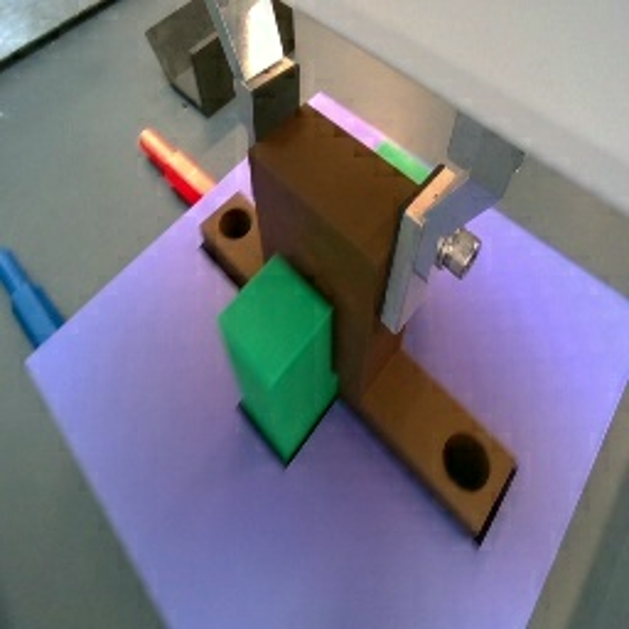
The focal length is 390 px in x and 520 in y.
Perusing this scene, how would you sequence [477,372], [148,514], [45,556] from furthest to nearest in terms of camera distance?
[45,556], [477,372], [148,514]

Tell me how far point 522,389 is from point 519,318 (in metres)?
0.03

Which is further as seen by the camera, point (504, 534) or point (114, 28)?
point (114, 28)

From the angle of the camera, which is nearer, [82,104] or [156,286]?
[156,286]

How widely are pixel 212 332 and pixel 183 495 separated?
0.204 ft

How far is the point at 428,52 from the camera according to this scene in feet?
0.22

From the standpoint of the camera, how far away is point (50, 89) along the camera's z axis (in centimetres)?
40.2

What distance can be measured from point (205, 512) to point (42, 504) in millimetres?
126

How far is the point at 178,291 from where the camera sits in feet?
0.70

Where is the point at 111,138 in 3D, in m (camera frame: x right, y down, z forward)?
(-0.185, -0.127, 0.361)

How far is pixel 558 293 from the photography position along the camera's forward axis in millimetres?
201

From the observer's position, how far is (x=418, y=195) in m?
0.12

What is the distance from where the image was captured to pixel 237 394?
0.19m

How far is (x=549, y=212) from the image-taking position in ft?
0.97

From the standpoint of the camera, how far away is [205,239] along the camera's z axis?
8.80 inches

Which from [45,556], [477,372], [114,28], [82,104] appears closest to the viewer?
[477,372]

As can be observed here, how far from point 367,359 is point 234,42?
0.330 ft

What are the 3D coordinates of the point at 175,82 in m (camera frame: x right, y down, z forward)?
(-0.131, -0.176, 0.382)

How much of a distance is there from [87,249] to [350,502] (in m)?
0.26

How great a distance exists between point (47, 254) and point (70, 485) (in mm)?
152

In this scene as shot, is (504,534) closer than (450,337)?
Yes

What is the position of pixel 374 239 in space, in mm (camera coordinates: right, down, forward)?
(22, -19, 124)

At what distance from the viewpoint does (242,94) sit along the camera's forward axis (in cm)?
14.2
